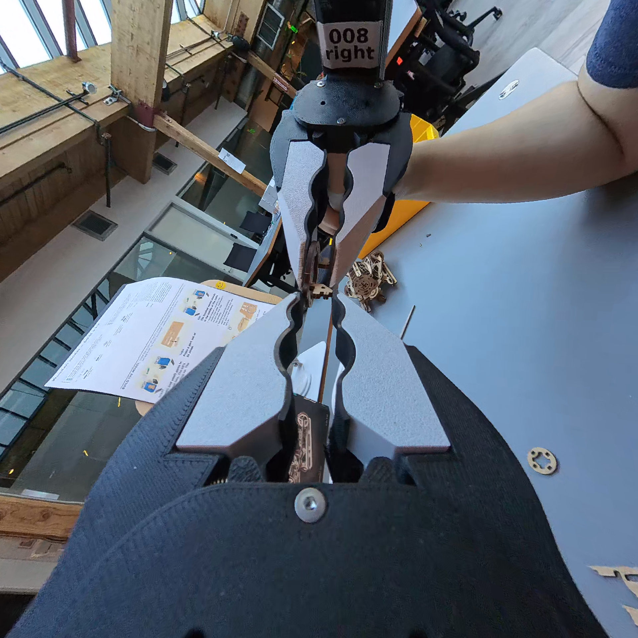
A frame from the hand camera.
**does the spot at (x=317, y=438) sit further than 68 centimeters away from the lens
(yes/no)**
no

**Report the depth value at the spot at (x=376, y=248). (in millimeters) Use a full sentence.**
Looking through the camera, the spot at (x=376, y=248) is about 701 millimeters away.

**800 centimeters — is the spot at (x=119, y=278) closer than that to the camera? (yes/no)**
yes

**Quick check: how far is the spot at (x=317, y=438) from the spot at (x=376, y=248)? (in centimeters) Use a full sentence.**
In the real scene, the spot at (x=317, y=438) and the spot at (x=376, y=248) are separated by 47.8 centimeters, point to point.

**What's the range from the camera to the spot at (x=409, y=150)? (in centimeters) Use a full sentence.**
The range from the camera to the spot at (x=409, y=150) is 16.7 centimeters.

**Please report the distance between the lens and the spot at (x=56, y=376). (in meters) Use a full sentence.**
The spot at (x=56, y=376) appears at a camera distance of 0.553 meters.

